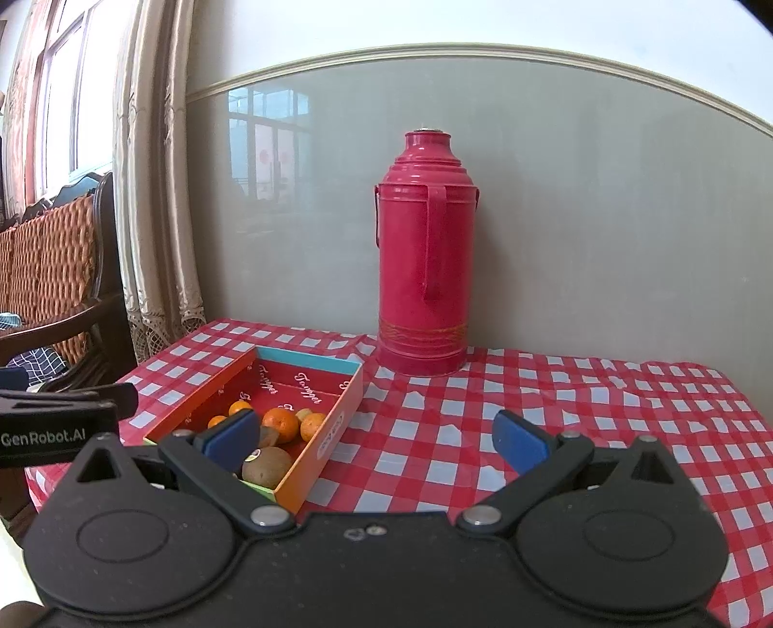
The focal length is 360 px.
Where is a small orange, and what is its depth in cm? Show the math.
Location: (280, 419)
Edges: (270, 409), (294, 438)
Size in pixels = √((294 - 270)² + (438 - 409)²) = 38 px
Physical size ≈ 4.3 cm
Distance from the camera = focal length · physical size / size in pixels = 360 · 4.3 / 38 = 40.7 cm
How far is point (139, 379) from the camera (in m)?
0.51
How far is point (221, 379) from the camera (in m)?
0.43
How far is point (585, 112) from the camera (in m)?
0.46
